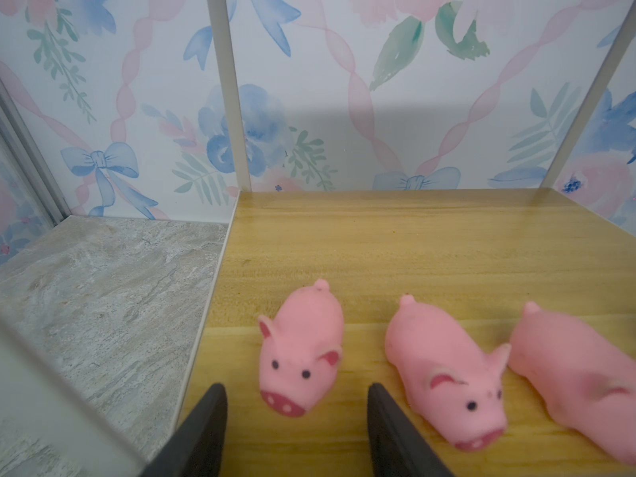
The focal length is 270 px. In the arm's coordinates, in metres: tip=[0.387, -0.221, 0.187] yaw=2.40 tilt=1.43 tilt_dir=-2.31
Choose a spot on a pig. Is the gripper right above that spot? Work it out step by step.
Pig: pixel (598, 388)
Going straight down, the gripper lands at: (294, 398)
Error right in the picture: about 0.098 m
Error up in the picture: about -0.003 m
Picture right, in the arm's axes = (cos(yaw), sin(yaw)) = (cos(2.40), sin(2.40)) = (-0.737, 0.675)
Picture up, in the arm's axes = (-sin(yaw), cos(yaw)) = (-0.675, -0.737)
Move = error right * picture right + error up * picture up = 0.098 * (-0.737, 0.675) + (-0.003) * (-0.675, -0.737) = (-0.070, 0.068) m
Goal = tip + move = (0.387, -0.221) + (-0.070, 0.068) = (0.317, -0.153) m
Length of the move = sqrt((-0.070)^2 + 0.068^2) = 0.098 m
Lined up (within 0.02 m)? 0.098 >= 0.02, so no
